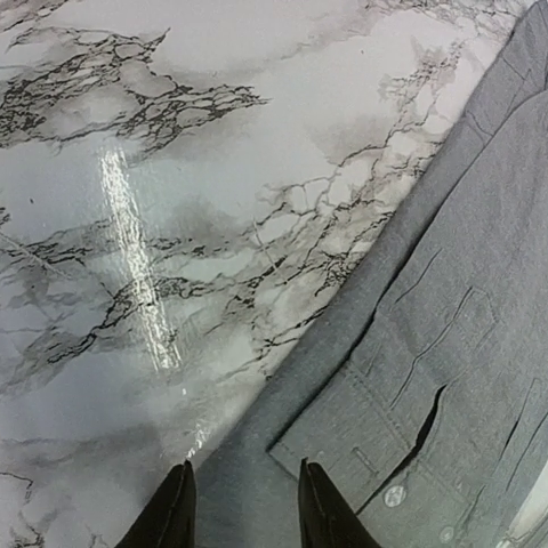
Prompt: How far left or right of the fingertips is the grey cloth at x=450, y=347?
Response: Right 12.0 cm.

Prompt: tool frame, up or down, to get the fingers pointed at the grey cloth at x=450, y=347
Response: Down.

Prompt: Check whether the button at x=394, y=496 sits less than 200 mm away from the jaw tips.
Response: Yes.

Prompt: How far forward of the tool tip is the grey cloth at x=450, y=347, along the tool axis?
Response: 10.5 cm.

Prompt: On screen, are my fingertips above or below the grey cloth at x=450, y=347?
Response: Below.

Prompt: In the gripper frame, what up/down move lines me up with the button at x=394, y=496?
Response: Down 10.2 cm.

